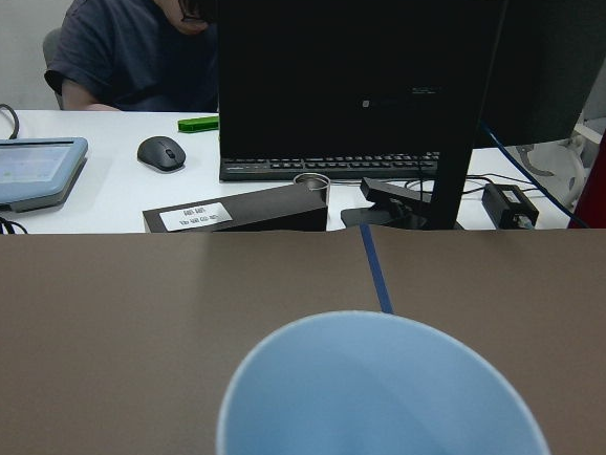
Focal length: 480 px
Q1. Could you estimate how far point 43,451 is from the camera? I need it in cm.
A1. 29.6 centimeters

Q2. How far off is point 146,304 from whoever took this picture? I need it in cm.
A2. 41.3 centimeters

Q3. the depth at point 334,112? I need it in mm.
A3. 590 millimeters

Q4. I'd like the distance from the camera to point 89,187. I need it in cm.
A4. 80.4 centimeters

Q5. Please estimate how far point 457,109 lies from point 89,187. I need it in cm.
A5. 59.0 centimeters

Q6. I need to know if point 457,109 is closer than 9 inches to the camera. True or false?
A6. false

